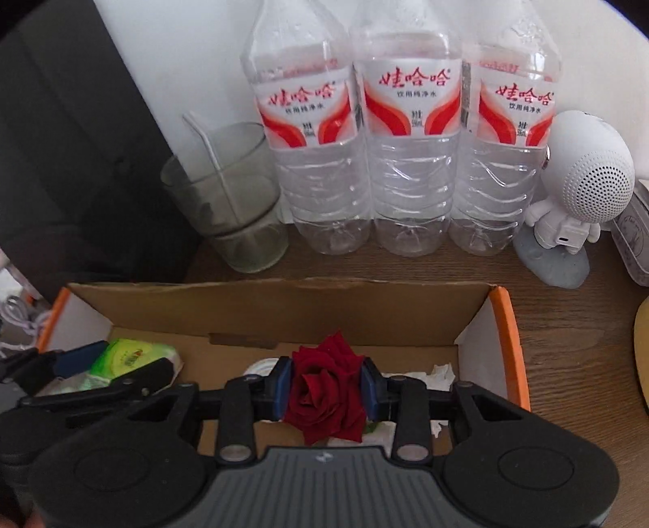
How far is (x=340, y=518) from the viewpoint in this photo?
1.55 inches

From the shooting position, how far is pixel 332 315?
0.563ft

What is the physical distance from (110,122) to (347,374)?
0.783 feet

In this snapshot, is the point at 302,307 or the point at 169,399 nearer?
the point at 169,399

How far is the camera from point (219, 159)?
0.690 feet

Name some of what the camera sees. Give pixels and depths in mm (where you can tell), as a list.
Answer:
- glass cup (227, 203)
- white astronaut speaker (580, 195)
- red rose (327, 390): 125 mm

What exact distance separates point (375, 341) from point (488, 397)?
0.377 feet

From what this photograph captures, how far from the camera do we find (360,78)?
0.13 meters

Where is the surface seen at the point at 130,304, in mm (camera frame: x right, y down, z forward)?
(-152, 9, 199)

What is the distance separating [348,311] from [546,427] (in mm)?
122

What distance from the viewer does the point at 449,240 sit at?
23.8 cm

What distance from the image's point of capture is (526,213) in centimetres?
19.3

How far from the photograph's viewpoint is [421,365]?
183 millimetres

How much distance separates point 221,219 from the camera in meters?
0.20

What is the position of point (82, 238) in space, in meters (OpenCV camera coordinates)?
(-0.177, -0.040, 0.164)

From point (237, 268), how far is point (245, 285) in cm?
10.7

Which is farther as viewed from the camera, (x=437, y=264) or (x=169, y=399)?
(x=437, y=264)

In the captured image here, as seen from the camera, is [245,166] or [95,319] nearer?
[245,166]
